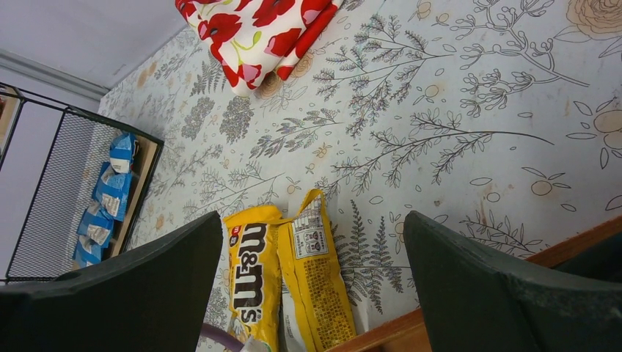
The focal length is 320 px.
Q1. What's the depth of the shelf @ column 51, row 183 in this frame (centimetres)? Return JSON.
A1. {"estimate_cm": 64.1}

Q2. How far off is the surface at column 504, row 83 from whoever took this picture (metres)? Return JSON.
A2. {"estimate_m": 0.184}

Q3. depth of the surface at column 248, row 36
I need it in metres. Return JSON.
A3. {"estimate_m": 0.296}

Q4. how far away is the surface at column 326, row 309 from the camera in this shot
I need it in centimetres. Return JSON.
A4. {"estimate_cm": 19.8}

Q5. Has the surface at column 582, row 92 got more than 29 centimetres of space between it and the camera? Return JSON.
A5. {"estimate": false}

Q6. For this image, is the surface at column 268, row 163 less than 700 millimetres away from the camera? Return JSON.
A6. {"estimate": true}

